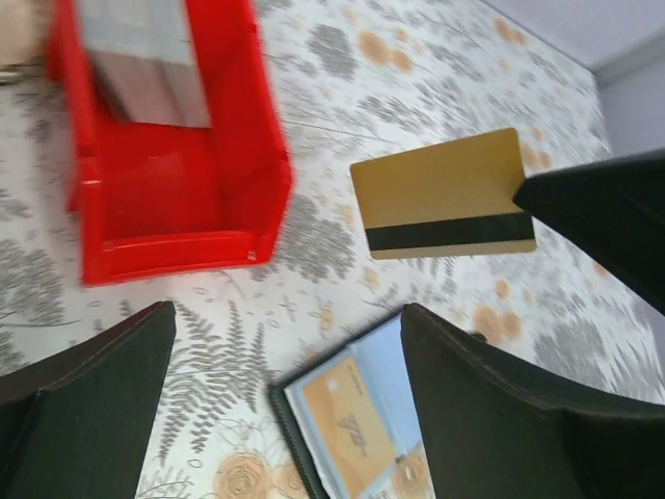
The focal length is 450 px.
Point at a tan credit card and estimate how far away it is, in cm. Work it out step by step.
Position in the image: (445, 195)
Edge pixels: (362, 216), (519, 190)
Span in pixels = sqrt((519 - 362)**2 + (216 - 190)**2) = 159 px
True span ~ 7.0 cm
Depth = focal length * true span / span in pixels = 450 * 7.0 / 159 = 19.8 cm
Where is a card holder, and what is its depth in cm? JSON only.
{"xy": [352, 426], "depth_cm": 32.1}
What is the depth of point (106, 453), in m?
0.10
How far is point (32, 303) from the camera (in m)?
0.25
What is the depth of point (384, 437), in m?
0.34
